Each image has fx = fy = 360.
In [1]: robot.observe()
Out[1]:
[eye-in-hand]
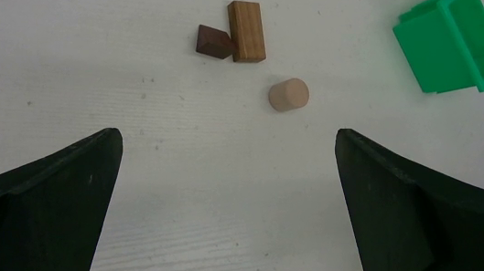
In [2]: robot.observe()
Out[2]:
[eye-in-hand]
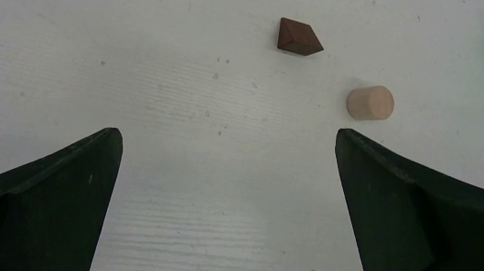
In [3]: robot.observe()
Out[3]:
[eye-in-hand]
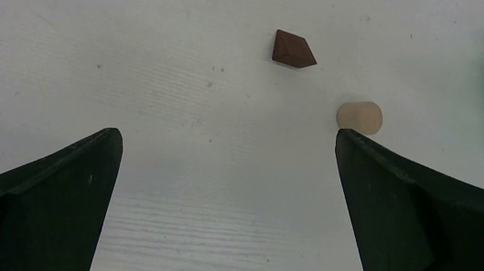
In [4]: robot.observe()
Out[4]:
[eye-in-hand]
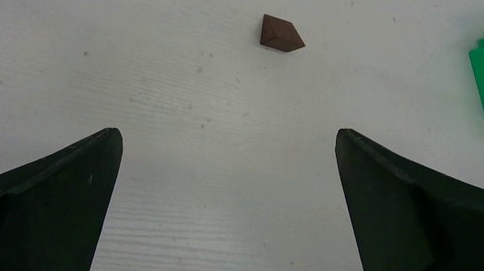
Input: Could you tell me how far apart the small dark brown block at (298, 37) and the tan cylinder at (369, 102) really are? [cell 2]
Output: ~81 millimetres.
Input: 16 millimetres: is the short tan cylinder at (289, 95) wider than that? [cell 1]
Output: Yes.
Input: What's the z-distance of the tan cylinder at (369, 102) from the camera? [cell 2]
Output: ~302 millimetres.
